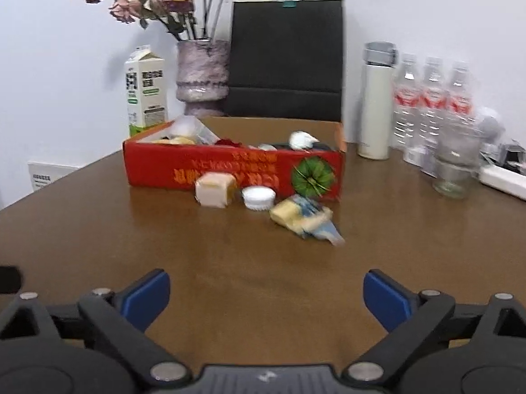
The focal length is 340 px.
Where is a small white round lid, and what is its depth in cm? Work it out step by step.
Pixel: (258, 197)
Edges: (242, 198), (275, 198)
Size in the image = 275 − 242 = 33 px
Physical size ≈ 4.2 cm
Distance from the camera = focal length × physical size ÷ size in the image = 340 × 4.2 ÷ 33 = 43.3 cm
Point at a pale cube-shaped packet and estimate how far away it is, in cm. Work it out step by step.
Pixel: (214, 189)
Edges: (195, 187), (233, 191)
Size in the image = √((233 − 195)² + (191 − 187)²) = 38 px
Physical size ≈ 5.1 cm
Distance from the camera = focal length × physical size ÷ size in the image = 340 × 5.1 ÷ 38 = 45.6 cm
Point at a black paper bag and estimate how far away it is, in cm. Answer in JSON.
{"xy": [288, 57], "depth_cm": 66.3}
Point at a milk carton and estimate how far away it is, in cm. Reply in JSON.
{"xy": [146, 89], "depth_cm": 67.5}
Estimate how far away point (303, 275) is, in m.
0.301
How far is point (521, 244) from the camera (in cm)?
33.4
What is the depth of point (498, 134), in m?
0.626
